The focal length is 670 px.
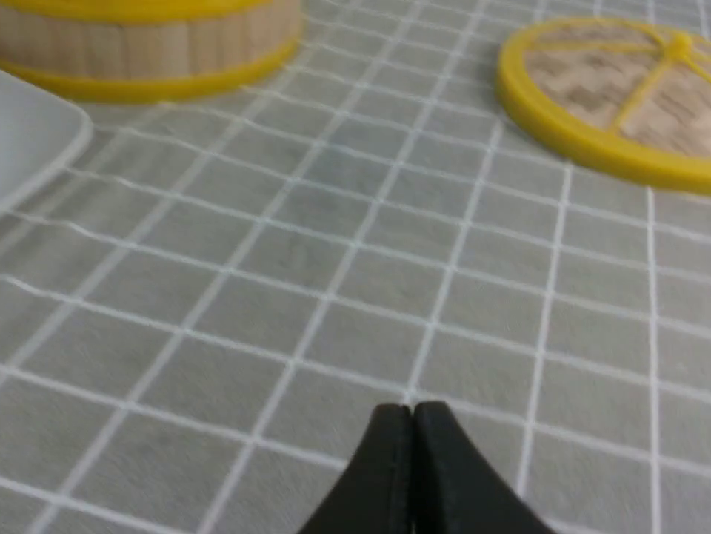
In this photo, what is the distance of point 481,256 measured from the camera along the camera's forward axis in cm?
33.2

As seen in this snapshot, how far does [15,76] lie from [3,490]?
0.800 feet

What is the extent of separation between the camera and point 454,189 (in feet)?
1.221

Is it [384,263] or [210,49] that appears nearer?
[384,263]

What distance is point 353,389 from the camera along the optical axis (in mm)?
265

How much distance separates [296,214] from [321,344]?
0.287ft

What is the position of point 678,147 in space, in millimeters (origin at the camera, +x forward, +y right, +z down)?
(386, 187, -70)

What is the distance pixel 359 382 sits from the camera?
0.267m

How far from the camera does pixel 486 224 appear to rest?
351mm

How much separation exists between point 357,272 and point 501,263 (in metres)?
0.073

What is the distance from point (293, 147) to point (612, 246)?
0.602 feet

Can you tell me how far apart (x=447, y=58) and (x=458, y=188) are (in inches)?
6.40

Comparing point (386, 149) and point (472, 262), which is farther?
point (386, 149)

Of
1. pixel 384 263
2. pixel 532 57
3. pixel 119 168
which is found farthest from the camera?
pixel 532 57

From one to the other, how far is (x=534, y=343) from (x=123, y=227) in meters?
0.198

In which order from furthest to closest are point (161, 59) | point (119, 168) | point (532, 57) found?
point (532, 57)
point (161, 59)
point (119, 168)

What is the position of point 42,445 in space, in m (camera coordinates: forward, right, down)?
(0.236, -0.107, 0.061)

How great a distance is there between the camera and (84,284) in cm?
29.5

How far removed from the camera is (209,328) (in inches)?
11.10

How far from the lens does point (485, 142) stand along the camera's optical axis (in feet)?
1.353

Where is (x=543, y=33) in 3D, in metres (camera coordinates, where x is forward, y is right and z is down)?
(0.477, 0.134, -0.166)

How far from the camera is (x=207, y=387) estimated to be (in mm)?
259

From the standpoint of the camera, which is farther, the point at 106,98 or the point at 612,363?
the point at 106,98
